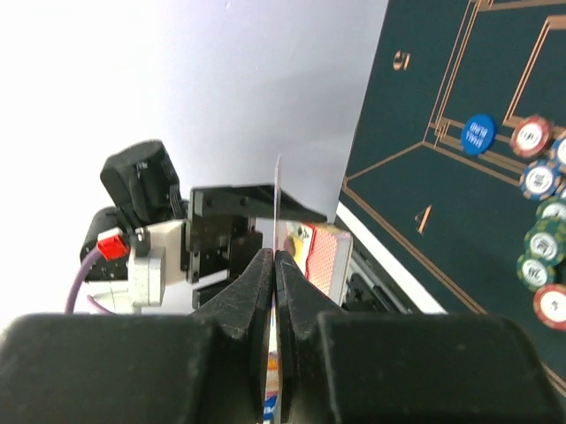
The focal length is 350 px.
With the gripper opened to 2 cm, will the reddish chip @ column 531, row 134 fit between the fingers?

No

